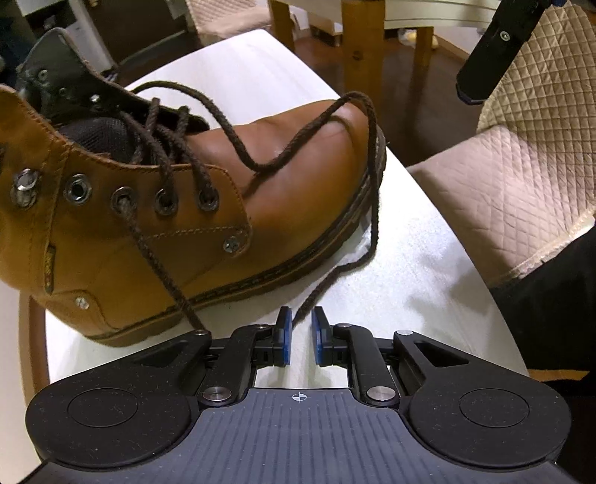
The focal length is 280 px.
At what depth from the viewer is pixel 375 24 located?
1.648ft

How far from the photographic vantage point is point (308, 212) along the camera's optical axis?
0.16m

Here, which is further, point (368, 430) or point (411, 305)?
point (411, 305)

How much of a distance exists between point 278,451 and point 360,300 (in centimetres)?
13.9

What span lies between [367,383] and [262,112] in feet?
0.99

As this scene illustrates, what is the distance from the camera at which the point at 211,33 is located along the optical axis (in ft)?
3.57

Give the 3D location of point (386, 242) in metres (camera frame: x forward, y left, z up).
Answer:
(0.190, -0.062, 0.003)

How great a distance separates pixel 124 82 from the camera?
1.98 meters

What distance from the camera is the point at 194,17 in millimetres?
1118

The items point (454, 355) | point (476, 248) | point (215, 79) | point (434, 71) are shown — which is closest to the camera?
point (454, 355)

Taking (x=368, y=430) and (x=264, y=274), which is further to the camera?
(x=264, y=274)

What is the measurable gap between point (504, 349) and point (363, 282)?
11.4cm

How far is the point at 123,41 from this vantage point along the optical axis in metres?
2.08

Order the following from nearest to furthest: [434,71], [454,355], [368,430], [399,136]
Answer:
[368,430] → [454,355] → [399,136] → [434,71]

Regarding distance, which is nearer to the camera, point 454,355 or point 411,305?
point 454,355

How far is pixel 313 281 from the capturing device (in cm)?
18.4

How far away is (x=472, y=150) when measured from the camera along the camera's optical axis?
511 mm

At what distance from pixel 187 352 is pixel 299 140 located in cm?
13.0

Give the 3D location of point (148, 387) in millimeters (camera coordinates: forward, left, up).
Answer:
(54, 36, -34)

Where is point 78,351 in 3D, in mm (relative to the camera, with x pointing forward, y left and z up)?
(175, 195, -93)

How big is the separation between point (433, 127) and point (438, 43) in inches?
43.19

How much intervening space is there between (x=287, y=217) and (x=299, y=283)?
0.168ft

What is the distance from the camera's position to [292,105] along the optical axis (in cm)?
28.9
